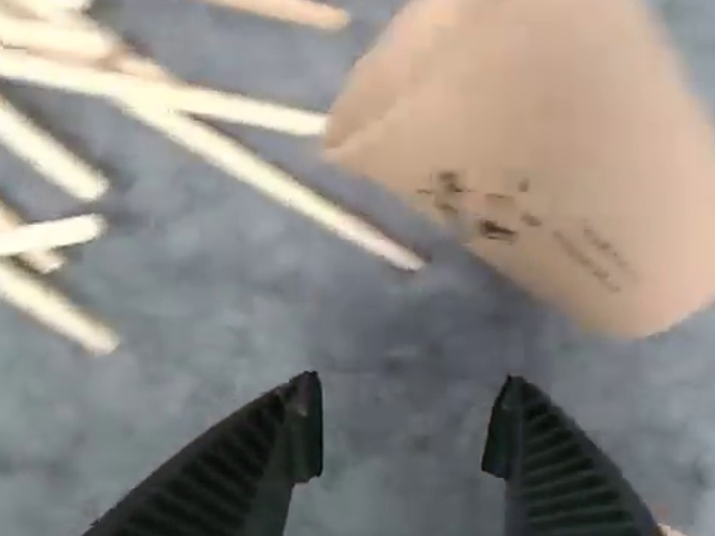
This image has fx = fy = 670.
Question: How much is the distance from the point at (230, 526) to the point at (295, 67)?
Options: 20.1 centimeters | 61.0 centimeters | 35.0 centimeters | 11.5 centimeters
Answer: 11.5 centimeters

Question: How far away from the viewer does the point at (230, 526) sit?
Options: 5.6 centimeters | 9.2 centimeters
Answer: 9.2 centimeters

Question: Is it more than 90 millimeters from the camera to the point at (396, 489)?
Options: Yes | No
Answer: Yes

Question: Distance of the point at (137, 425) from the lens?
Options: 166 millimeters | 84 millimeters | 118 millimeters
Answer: 166 millimeters

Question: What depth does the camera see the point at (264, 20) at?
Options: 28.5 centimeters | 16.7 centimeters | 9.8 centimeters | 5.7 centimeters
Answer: 16.7 centimeters

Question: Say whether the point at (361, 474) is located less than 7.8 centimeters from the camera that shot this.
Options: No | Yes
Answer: No

